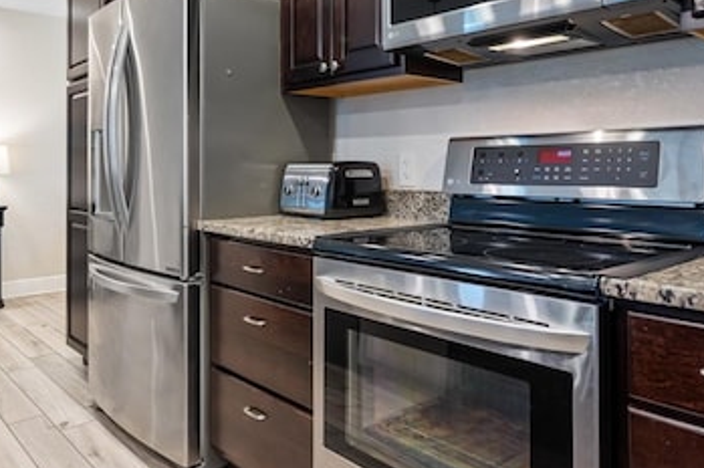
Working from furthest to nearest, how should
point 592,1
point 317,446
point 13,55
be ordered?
1. point 13,55
2. point 317,446
3. point 592,1

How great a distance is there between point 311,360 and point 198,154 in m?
0.85

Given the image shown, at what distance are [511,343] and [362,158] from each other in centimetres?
139

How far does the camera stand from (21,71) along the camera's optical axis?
5.13m

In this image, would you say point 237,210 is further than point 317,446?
Yes

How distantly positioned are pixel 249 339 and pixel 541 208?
1009mm

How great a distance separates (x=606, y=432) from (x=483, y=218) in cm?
89

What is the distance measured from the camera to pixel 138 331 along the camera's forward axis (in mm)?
2348

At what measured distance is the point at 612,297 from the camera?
1082mm

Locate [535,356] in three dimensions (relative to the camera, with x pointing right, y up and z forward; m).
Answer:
(0.35, -0.23, 1.17)

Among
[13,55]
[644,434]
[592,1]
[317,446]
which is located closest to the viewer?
[644,434]

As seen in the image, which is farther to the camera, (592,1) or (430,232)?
(430,232)

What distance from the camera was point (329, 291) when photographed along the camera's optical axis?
1.60 m

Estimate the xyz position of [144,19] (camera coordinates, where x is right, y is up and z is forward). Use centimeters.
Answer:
(-79, 82, 223)

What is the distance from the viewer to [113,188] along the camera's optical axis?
2.41m

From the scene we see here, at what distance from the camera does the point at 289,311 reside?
1.81 meters

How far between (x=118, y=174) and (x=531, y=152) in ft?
5.23

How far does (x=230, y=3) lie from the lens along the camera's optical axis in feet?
7.04

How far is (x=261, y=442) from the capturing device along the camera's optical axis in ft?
6.46

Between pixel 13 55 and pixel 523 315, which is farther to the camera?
pixel 13 55

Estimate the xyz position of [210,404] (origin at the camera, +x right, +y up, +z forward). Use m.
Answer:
(-0.51, -0.61, 2.17)

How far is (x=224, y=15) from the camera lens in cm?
213

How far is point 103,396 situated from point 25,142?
3.50 meters
